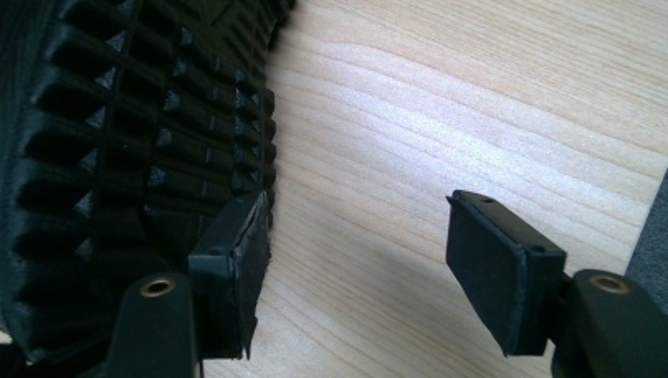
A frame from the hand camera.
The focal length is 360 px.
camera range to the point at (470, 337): 12.7 cm
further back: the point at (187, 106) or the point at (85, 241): The point at (187, 106)
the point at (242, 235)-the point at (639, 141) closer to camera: The point at (242, 235)
